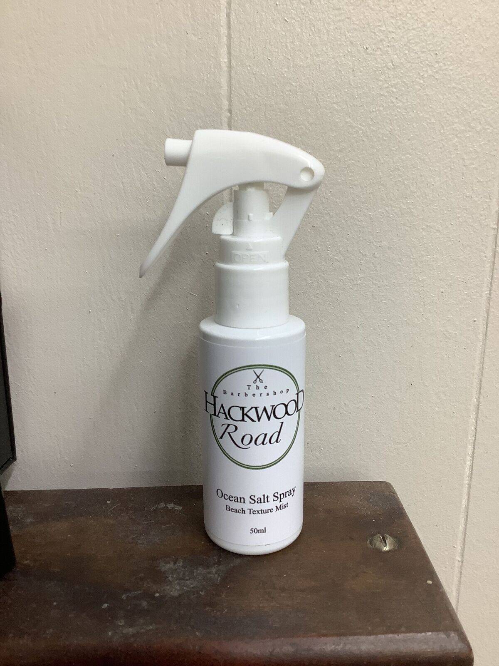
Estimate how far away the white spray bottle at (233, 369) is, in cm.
19.8
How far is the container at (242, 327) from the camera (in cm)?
19.8
